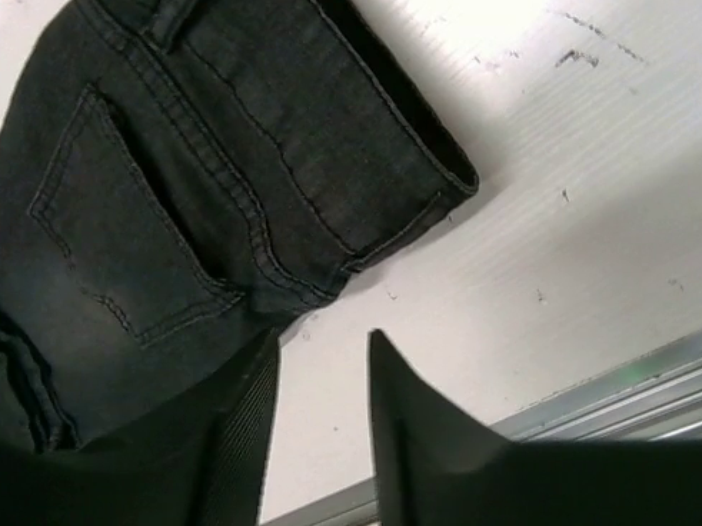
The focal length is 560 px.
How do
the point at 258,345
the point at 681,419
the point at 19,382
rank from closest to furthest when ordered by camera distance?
the point at 258,345, the point at 681,419, the point at 19,382

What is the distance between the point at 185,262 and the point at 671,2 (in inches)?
8.72

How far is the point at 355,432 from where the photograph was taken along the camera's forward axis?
0.34 m

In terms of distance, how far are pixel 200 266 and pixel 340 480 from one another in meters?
0.19

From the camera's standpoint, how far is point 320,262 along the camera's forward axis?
0.24 m

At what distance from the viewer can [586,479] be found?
0.108 ft

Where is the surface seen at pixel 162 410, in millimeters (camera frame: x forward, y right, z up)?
(88, -30, -23)

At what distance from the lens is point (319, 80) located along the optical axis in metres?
0.21

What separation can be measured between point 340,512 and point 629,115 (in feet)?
1.01

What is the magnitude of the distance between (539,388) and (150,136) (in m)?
0.22

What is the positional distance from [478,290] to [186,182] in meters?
0.14

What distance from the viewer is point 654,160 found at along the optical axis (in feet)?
0.72

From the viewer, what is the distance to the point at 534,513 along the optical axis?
34 millimetres

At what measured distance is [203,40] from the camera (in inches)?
8.51

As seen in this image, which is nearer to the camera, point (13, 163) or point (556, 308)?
point (556, 308)

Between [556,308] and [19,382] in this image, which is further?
[19,382]

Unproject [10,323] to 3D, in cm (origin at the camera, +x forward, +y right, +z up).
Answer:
(41.3, -25.6, -4.6)

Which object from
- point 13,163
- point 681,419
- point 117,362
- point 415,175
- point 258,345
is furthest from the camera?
point 117,362

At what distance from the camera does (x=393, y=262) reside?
0.28 meters

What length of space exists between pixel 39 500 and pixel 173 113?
22.0 centimetres

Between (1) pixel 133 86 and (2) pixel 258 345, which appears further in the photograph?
(1) pixel 133 86

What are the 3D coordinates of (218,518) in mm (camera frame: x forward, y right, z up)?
(78, -19, -36)

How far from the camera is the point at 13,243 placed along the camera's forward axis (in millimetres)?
349
